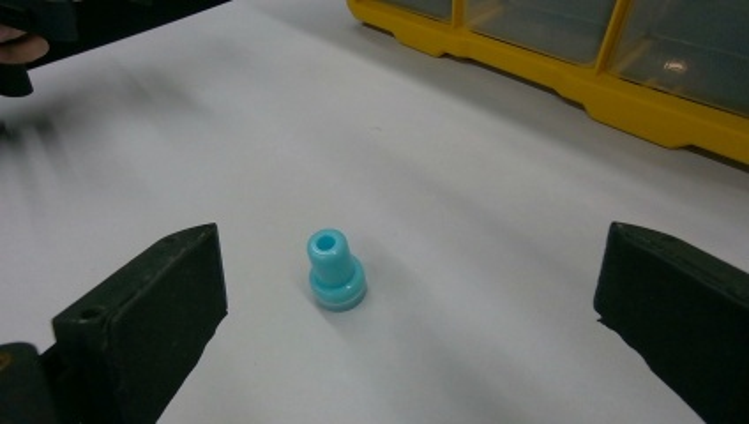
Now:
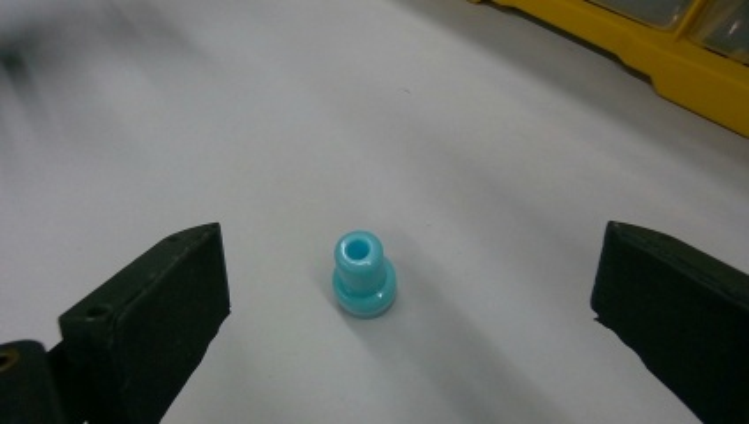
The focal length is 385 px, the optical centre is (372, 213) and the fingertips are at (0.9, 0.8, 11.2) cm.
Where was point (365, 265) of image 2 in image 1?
[331, 254]
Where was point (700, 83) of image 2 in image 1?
[622, 106]
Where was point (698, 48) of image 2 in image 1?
[616, 79]
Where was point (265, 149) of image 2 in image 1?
[255, 181]
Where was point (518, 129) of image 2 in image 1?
[475, 154]
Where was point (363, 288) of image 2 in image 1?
[333, 280]
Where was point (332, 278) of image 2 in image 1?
[309, 277]
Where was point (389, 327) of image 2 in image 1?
[362, 319]
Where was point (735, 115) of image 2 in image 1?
[655, 130]
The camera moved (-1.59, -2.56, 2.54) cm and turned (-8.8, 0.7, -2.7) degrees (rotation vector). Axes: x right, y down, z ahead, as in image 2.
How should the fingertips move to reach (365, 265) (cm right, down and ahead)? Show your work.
Same point in image 1: (331, 254)
Lens distortion: small
Corrected for the turn = (331, 254) rotated by (8.8, -0.7, 2.7) degrees = (326, 193)
Parallax in y = 193 − 265 = -72 px
Pixels from centre = 193 − 213 = -20 px
Depth = (focal length × move down − pixels from centre × move ahead) / parallax = (385 × (-2.56) − (-20) × 2.54) / (-72) = (-985.6 − (-50.8)) / (-72) = -934.8 / (-72) = 13.0 cm
Right of the camera = (x − centre x) × depth / focal length = (365 − 372) × 13.0 / 385 = -0.2 cm
Down from the camera = (y − centre y) × depth / focal length = (265 − 213) × 13.0 / 385 = 1.8 cm
Offset = (right, down, depth) − fingertips = (-0.2, 1.8, 13.0) − (0.9, 0.8, 11.2) = (-1.1, 1.0, 1.8) cm
Would closing now pinch that exact spot? maybe
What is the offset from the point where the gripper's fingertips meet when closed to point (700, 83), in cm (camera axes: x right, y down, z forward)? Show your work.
Same point in image 1: (622, 106)
Lens distortion: small
Corrected for the turn = (622, 106) rotated by (8.8, -0.7, 2.7) degrees = (635, 53)
Parallax in x = 635 − 700 = -65 px
Pixels from centre = 635 − 372 = 263 px
Depth = (focal length × move right − pixels from centre × move ahead) / parallax = (385 × (-1.59) − 263 × 2.54) / (-65) = (-612.15 − 668.02) / (-65) = -1280.17 / (-65) = 19.7 cm
Right of the camera ≈ 17.0 cm
Down from the camera ≈ -6.7 cm
Offset = (right, down, depth) − fingertips = (17.0, -6.7, 19.7) − (0.9, 0.8, 11.2) = (16.1, -7.5, 8.5) cm
Would closing now pinch that exact spot? no
